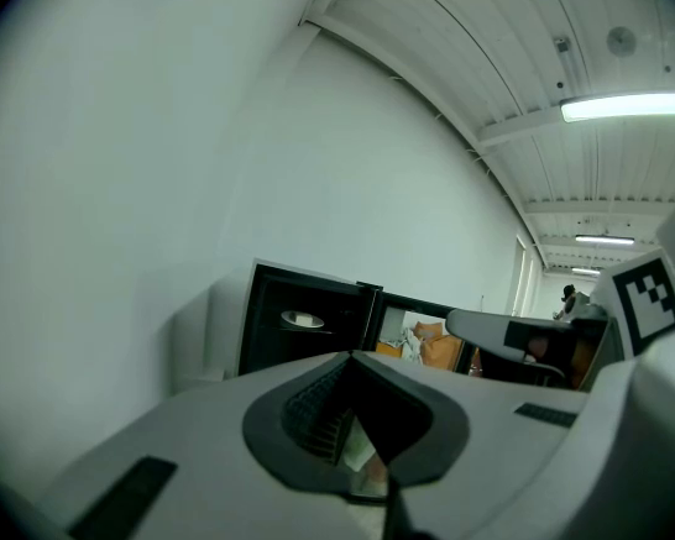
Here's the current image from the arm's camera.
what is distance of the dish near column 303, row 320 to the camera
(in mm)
Estimated at 606mm.

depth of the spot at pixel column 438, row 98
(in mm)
It's 1088mm away.

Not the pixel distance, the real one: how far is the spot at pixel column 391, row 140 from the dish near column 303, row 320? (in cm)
Straight line: 130.7cm.

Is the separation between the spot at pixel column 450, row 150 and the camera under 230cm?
yes

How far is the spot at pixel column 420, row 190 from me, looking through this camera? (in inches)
About 50.3in.

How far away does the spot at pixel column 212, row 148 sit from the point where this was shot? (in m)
Depth: 0.697m.

